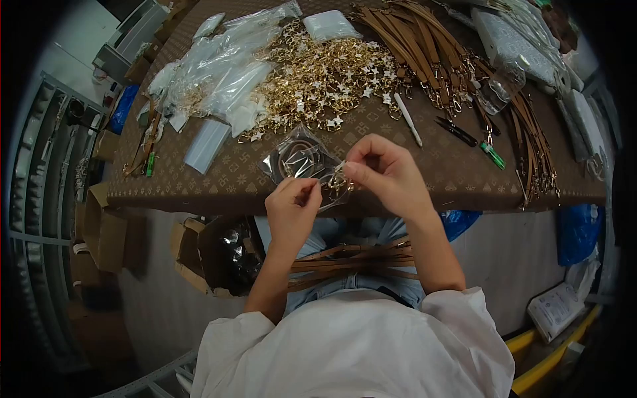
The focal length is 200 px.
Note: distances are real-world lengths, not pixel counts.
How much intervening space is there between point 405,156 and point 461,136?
0.237 metres

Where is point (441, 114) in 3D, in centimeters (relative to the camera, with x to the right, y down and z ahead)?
(25.1, -17.4, 33.3)

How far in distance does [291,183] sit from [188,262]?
3.371 feet

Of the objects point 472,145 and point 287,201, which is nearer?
point 287,201

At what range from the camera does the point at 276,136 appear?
0.388 metres

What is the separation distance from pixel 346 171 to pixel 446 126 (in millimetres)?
276

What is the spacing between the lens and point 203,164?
40.5 cm

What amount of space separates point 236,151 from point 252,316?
319mm

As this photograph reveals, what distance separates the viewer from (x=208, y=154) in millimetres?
406

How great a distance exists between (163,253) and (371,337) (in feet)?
4.947

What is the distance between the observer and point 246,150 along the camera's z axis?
0.394 meters

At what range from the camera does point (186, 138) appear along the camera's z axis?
432 millimetres

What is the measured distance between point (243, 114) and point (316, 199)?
257mm

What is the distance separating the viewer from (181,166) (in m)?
0.418

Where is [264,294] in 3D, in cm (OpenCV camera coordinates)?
(-9.2, 16.3, 31.5)

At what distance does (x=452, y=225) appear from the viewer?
0.832m

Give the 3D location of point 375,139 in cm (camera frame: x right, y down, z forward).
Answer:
(6.1, -6.5, 20.6)

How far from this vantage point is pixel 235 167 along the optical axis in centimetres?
39.0

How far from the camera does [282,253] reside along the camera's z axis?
0.950 feet
